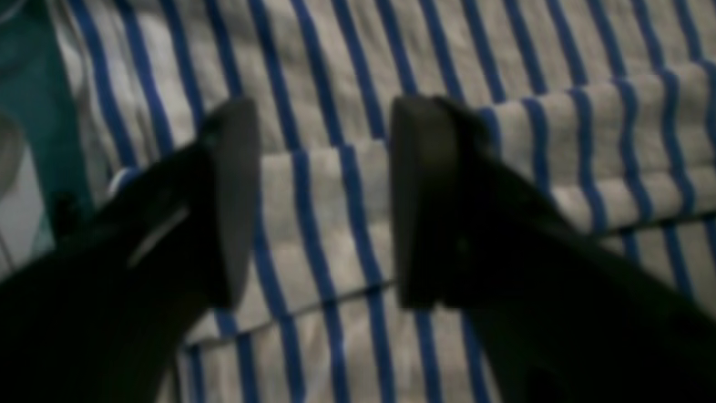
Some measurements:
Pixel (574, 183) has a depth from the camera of 21 centimetres.
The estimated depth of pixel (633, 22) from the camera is 21 centimetres.
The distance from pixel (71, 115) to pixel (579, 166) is 21 centimetres.
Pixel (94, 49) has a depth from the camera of 19 centimetres.
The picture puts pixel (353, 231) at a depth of 20 centimetres.
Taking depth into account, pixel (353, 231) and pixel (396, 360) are 5 centimetres apart.
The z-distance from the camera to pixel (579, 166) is 21 centimetres.
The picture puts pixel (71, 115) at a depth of 19 centimetres.
